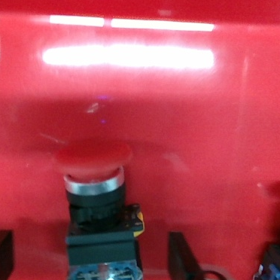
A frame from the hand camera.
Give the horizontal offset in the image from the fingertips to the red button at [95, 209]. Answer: Right by 0.4cm
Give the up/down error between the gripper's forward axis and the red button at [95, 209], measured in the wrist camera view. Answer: Up by 2.9cm
